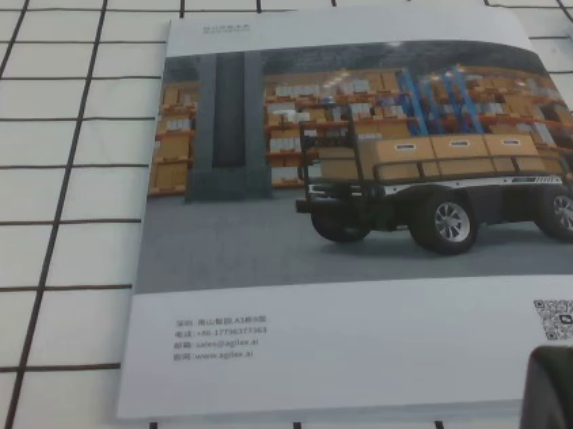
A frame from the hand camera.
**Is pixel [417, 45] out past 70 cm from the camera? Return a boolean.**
false

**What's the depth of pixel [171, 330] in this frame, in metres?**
approx. 0.319 m

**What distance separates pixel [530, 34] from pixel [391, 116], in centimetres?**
approx. 15.0 cm

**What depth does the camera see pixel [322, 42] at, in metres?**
approx. 0.489 m

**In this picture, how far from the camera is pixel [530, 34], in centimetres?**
approx. 51.9 cm

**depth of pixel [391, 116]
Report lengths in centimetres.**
approx. 42.4 cm

